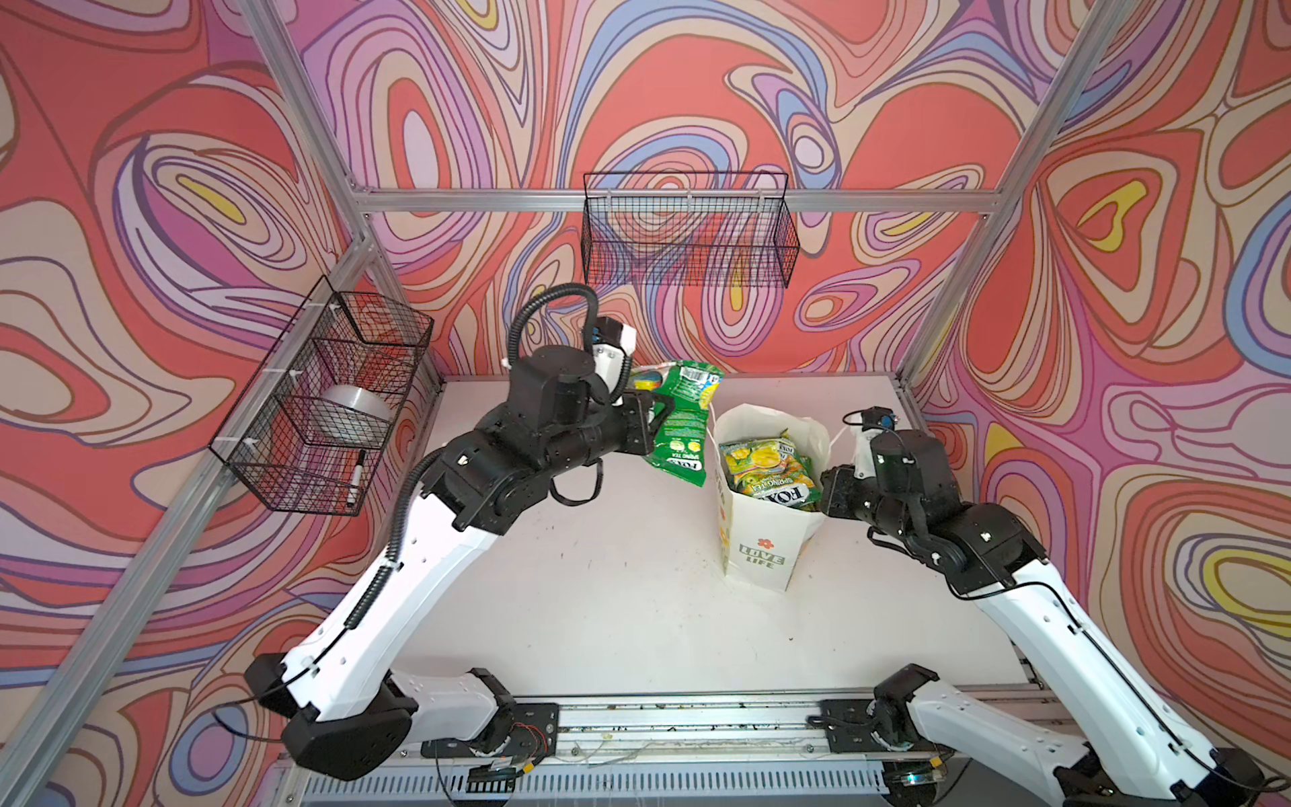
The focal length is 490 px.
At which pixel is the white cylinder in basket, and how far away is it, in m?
(347, 407), 0.702 m
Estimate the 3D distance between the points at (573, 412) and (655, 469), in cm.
21.5
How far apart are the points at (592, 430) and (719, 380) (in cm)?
19.2
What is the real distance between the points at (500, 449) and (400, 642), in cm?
18.0
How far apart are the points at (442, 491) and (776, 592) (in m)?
0.679
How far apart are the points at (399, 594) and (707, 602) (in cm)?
59.9
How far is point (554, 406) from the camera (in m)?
0.429
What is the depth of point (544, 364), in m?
0.425
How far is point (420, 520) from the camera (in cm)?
40.2
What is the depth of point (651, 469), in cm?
63.0
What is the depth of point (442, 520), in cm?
39.8
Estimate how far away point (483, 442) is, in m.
0.427
